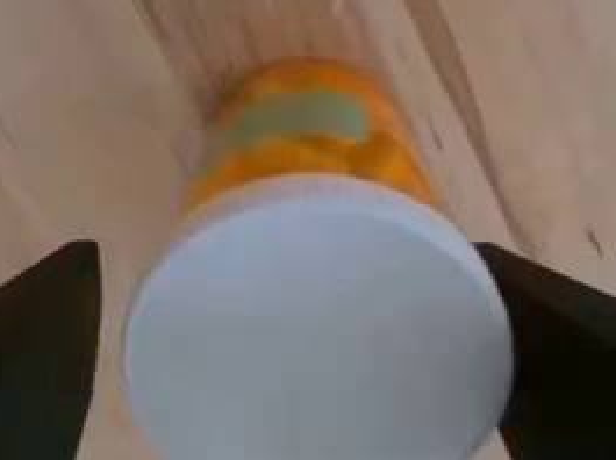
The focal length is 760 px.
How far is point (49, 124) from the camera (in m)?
0.15
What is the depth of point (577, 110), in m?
0.14
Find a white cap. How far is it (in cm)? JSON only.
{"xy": [317, 335], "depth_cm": 8.4}
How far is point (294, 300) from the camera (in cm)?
8.3
